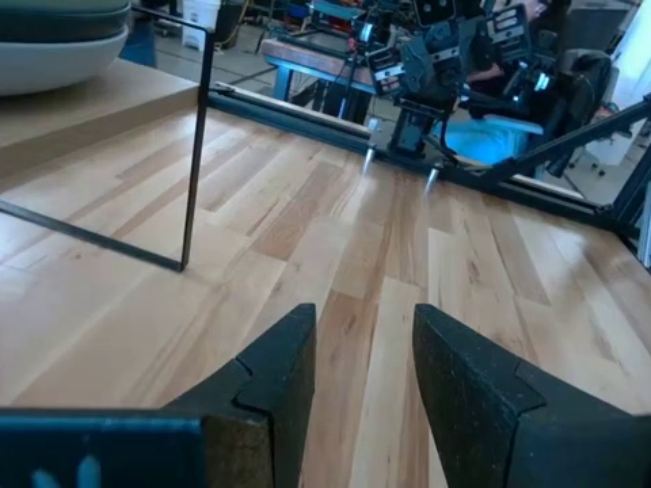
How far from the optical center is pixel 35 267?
1.030 ft

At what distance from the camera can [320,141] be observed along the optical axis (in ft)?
2.39

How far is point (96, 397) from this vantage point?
0.785 feet

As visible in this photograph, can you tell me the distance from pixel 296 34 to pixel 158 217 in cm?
185.3

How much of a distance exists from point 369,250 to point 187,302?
200 mm

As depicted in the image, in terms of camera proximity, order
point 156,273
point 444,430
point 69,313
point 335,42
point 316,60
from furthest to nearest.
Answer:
point 335,42, point 316,60, point 156,273, point 69,313, point 444,430

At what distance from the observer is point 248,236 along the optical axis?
16.54 inches

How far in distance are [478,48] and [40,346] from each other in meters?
0.51

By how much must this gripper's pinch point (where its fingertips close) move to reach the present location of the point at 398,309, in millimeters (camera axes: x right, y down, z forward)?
(50, 36, 266)

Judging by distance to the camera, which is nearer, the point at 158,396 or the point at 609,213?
the point at 158,396

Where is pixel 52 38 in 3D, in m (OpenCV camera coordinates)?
(-0.101, -0.076, 0.163)

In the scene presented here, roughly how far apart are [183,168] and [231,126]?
0.19m

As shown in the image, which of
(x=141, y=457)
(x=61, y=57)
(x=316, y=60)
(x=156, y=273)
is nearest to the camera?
(x=141, y=457)

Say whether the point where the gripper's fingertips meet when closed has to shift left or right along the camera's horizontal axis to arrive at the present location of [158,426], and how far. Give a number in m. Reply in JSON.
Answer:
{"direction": "left", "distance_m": 0.025}

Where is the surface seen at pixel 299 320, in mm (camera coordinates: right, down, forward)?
(-6, 16, 92)

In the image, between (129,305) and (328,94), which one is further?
(328,94)

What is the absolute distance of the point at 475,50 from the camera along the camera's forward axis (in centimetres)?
50.7

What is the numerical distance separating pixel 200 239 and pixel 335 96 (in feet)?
5.11

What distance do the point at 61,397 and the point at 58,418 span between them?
243 millimetres

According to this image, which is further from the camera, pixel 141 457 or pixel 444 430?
pixel 444 430

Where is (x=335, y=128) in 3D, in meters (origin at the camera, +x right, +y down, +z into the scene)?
(0.018, -0.201, 0.763)

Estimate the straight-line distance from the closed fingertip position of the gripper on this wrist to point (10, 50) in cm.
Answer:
15.3

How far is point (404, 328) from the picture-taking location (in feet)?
1.16

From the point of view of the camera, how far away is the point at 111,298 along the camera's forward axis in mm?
306

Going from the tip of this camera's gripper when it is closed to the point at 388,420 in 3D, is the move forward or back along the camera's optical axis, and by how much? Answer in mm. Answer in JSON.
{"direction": "forward", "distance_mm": 162}

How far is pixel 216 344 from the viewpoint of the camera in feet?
0.96

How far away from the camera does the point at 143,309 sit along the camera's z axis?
0.998 ft
